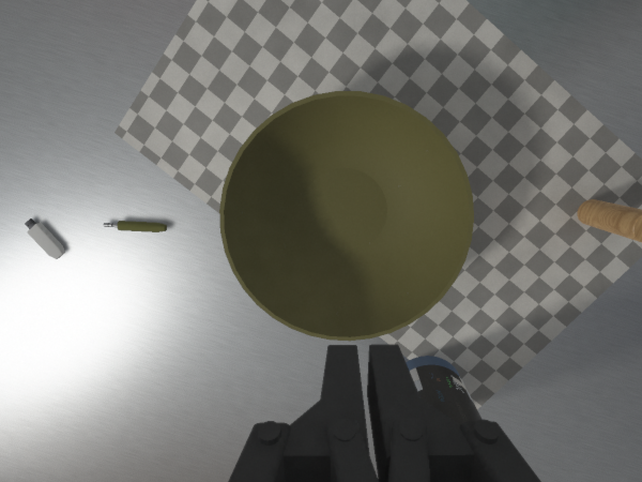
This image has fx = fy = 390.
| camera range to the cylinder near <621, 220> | 0.267 m |
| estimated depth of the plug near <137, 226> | 0.330 m |
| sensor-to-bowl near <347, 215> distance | 0.323 m |
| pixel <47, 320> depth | 0.366 m |
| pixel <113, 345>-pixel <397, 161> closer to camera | Pixel <397, 161> |
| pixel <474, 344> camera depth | 0.348 m |
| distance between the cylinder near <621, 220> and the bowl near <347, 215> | 0.190 m |
